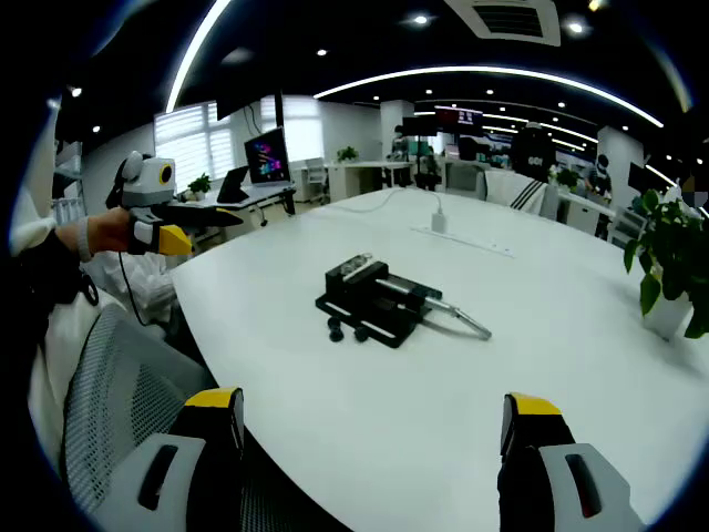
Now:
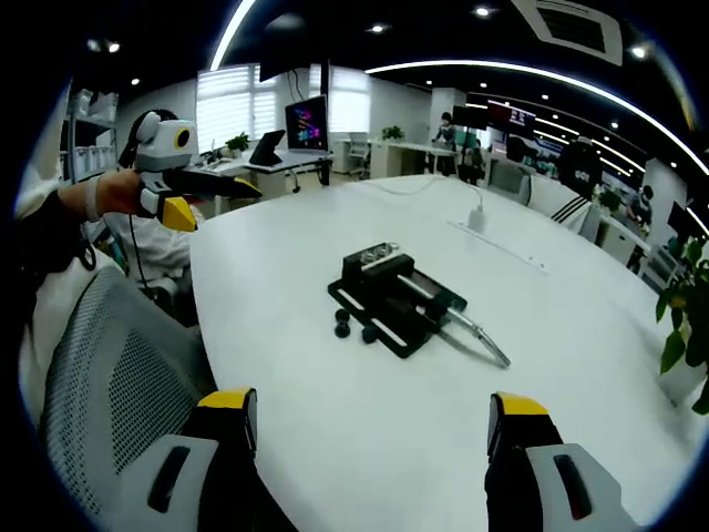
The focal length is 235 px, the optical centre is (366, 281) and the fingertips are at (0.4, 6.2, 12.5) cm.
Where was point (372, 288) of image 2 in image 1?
[355, 295]
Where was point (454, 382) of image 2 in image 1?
[444, 360]
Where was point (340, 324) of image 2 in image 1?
[334, 330]
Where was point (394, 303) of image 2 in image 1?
[378, 303]
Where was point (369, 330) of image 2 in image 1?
[360, 331]
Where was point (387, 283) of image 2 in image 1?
[368, 288]
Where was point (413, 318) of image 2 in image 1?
[397, 313]
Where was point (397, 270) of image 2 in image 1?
[374, 276]
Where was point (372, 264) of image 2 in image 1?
[352, 274]
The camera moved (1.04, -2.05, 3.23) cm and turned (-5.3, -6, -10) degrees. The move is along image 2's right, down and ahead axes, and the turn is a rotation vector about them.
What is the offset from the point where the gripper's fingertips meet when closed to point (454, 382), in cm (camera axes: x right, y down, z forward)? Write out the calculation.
Same point in image 1: (444, 360)
Lens distortion: too large to triangulate
Depth by eye ≈ 21.5 cm
Right of the camera ≈ 9.1 cm
Down from the camera ≈ 10.4 cm
Offset = (right, down, depth) - fingertips = (9.1, 10.4, 21.5) - (0.4, 6.2, 12.5) = (8.7, 4.2, 9.0) cm
Between the fingers? no
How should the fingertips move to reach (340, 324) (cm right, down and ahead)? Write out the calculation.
Same point in image 1: (334, 330)
Lens distortion: small
Corrected for the turn = (334, 330) rotated by (5.3, 6, 10) degrees = (353, 303)
Disparity in y = 303 - 324 = -21 px
Pixels from centre = 303 - 281 = 22 px
Depth = (focal length · move down - pixels from centre · move ahead) / disparity = (235 · (-2.05) - 22 · 3.23) / (-21) = (-481.75 - 71.06) / (-21) = -552.81 / (-21) = 26.3 cm
Right of the camera = (x - centre x) · depth / focal length = (340 - 366) · 26.3 / 235 = -2.9 cm
Down from the camera = (y - centre y) · depth / focal length = (324 - 281) · 26.3 / 235 = 4.8 cm
Offset = (right, down, depth) - fingertips = (-2.9, 4.8, 26.3) - (0.4, 6.2, 12.5) = (-3.3, -1.4, 13.8) cm
Between the fingers? no
